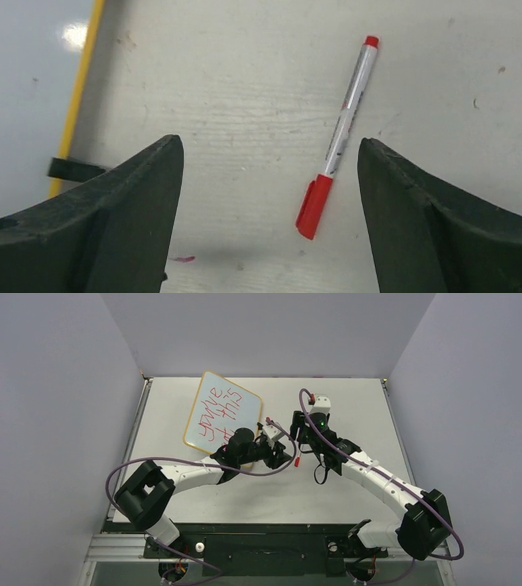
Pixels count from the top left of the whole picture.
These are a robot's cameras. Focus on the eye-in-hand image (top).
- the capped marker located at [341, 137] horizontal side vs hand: right
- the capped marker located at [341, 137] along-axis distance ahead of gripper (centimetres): 8
